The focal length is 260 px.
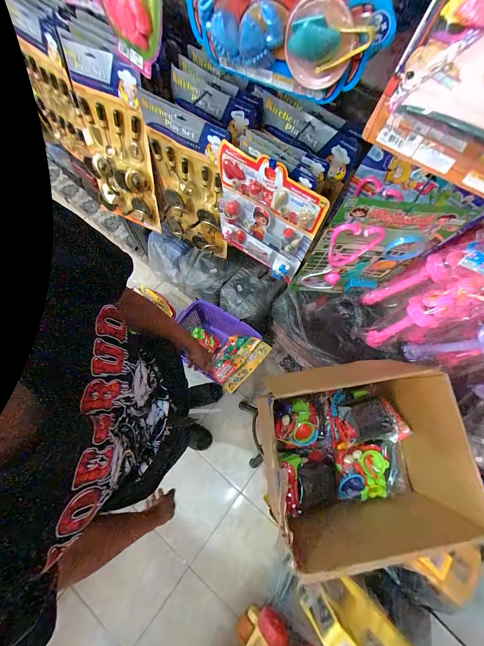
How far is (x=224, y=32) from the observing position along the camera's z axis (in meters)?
0.36

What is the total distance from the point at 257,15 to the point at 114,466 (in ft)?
1.98

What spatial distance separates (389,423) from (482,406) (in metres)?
0.41

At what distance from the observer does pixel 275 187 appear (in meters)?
0.63

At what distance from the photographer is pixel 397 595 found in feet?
3.72

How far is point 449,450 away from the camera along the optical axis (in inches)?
29.49

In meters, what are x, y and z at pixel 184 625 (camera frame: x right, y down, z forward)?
(-0.276, 1.461, 1.250)

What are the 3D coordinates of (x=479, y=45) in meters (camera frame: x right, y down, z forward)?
(0.214, -0.251, 0.233)

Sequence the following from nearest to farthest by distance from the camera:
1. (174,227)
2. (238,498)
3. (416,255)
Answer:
(416,255)
(174,227)
(238,498)

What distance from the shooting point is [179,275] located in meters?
1.38

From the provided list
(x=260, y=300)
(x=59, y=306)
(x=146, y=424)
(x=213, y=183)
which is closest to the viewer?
(x=146, y=424)

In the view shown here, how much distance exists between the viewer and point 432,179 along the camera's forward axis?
1.770ft

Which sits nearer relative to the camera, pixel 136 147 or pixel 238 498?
pixel 136 147

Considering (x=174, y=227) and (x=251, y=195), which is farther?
(x=174, y=227)

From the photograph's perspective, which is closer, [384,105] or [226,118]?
[384,105]

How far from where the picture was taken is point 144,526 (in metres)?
0.58

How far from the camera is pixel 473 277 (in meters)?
0.55

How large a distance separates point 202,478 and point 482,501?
121.5 centimetres

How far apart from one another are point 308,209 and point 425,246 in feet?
0.98

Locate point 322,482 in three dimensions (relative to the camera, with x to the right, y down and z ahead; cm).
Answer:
(25.1, 49.4, 80.2)

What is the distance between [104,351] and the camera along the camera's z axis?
0.31 meters

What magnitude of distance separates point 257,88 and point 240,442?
1507 mm

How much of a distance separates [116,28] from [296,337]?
1.10 meters
